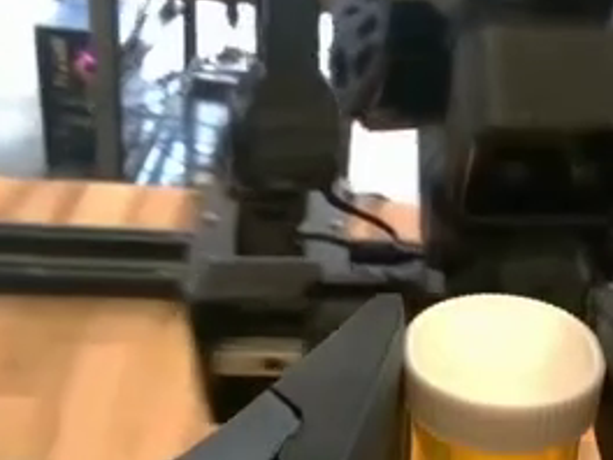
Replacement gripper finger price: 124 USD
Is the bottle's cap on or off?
On
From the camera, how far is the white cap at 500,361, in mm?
89
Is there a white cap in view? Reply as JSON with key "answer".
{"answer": "yes"}
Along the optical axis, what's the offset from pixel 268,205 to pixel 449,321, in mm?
-482
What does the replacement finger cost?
124 USD
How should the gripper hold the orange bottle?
Gently by its sides, kept upright
